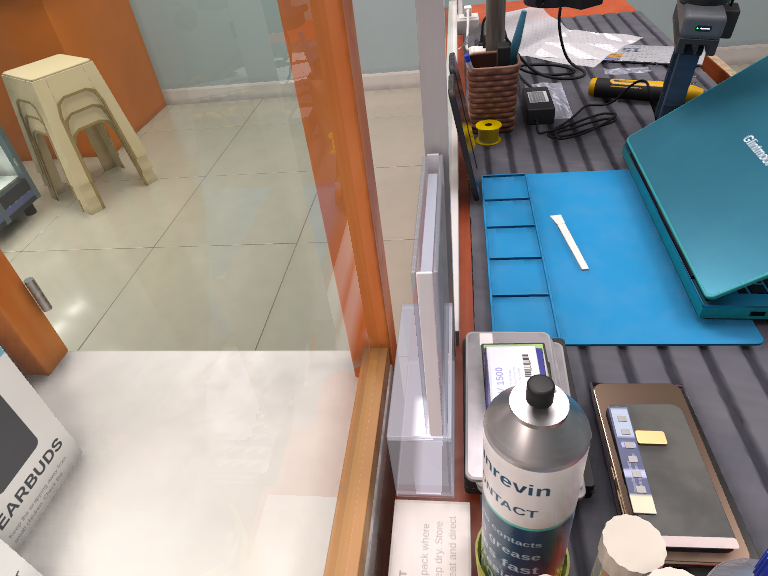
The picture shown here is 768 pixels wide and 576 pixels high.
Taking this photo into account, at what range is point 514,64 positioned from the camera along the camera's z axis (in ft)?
2.914

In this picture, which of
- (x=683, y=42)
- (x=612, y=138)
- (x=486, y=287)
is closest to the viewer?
(x=486, y=287)

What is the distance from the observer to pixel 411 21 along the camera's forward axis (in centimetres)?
309.1

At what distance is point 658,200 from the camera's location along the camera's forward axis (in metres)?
0.655

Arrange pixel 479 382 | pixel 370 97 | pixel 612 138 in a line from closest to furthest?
pixel 479 382, pixel 612 138, pixel 370 97

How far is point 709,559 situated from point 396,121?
2.810 m

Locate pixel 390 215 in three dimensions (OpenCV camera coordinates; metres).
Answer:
(0.026, -0.294, 2.202)

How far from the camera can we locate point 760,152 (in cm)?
59.6

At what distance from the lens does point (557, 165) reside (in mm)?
816

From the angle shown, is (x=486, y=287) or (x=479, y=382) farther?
(x=486, y=287)

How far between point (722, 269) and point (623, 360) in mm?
134

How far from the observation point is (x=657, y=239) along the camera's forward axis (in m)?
0.645

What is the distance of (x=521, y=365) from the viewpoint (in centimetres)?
43.6

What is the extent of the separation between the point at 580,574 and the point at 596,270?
1.113 feet

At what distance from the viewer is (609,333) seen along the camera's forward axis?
53.6 cm

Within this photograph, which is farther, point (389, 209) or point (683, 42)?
point (389, 209)

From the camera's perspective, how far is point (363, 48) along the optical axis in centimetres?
321.2

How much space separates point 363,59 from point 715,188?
9.746 feet

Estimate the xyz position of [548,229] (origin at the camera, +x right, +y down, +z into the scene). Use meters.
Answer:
(0.207, -0.074, 0.684)

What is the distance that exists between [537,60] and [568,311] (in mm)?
824

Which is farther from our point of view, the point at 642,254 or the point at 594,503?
the point at 642,254

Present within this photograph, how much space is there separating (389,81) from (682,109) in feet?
9.118

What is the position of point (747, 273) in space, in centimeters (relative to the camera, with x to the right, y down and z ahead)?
(33.8, -1.4, 50.6)
